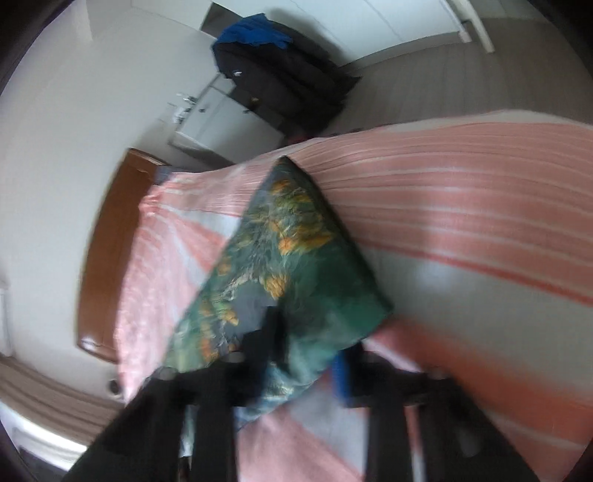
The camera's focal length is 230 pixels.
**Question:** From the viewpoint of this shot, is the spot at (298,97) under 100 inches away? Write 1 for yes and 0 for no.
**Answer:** 1

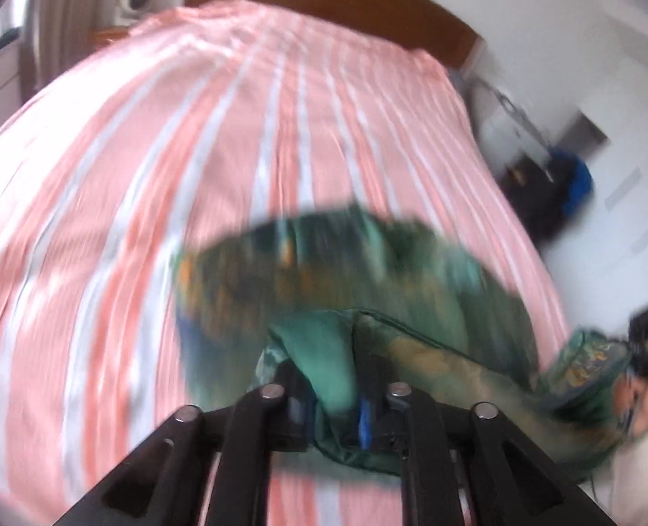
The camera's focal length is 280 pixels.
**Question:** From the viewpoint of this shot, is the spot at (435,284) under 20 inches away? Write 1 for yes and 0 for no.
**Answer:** 1

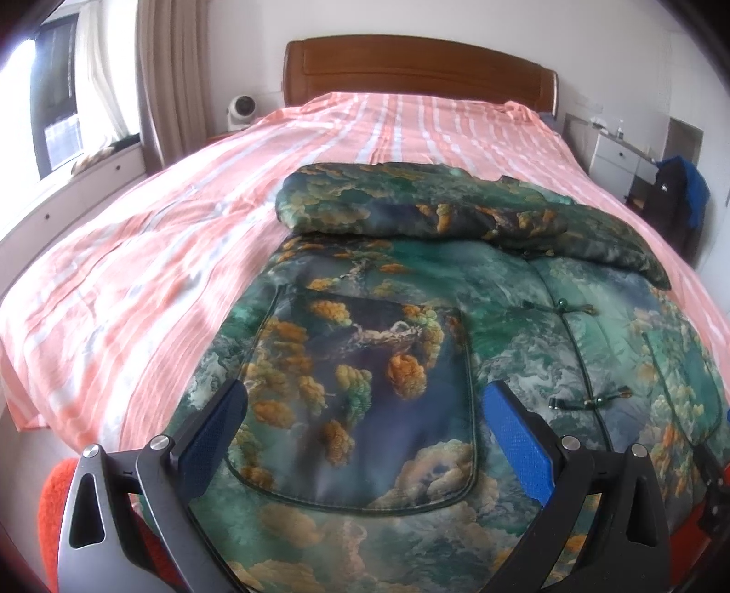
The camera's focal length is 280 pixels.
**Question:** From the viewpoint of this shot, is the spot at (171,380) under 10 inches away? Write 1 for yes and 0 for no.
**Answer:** 1

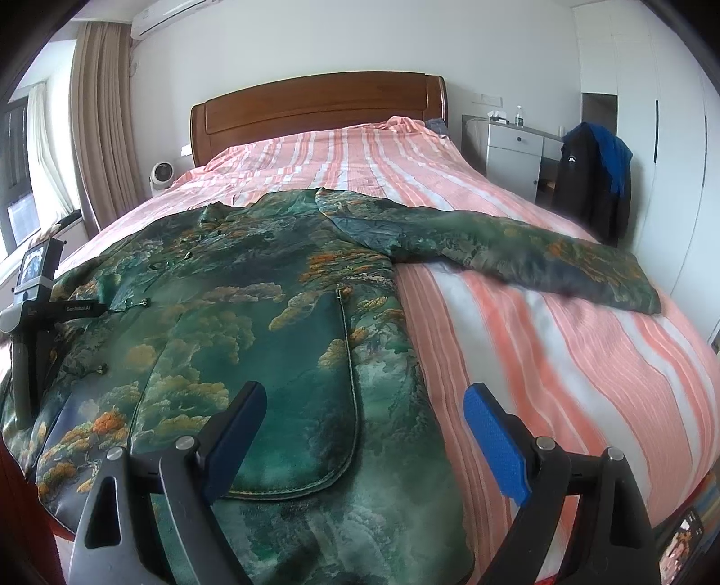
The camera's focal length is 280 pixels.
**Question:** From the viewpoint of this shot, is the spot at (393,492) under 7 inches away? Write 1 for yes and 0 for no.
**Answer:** 1

